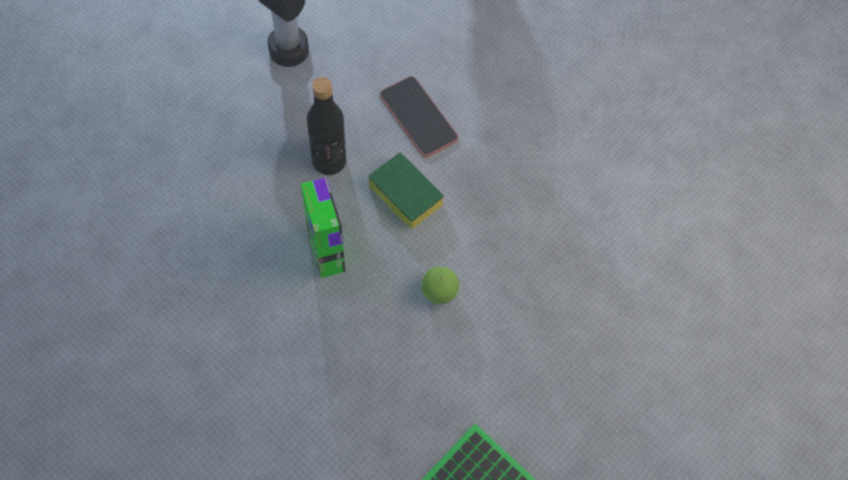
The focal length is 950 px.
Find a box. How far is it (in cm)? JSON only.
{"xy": [323, 227], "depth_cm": 139.9}
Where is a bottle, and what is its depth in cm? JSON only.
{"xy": [326, 130], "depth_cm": 151.0}
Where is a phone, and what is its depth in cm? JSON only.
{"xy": [418, 116], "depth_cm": 168.9}
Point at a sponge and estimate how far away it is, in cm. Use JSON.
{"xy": [405, 190], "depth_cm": 159.4}
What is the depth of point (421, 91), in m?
1.711
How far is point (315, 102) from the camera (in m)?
1.470
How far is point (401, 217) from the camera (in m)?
1.600
